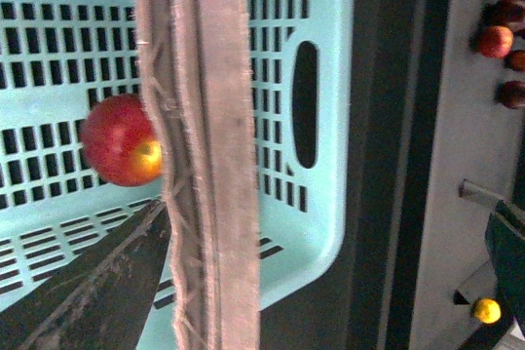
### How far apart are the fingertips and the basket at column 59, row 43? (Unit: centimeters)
About 32.0 centimeters.

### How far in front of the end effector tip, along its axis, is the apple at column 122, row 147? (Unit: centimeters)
About 17.9 centimeters.

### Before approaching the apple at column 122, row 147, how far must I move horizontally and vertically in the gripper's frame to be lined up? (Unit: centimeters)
Left 14.4 centimeters / down 9.8 centimeters.

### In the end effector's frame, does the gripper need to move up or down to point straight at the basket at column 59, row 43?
Down.

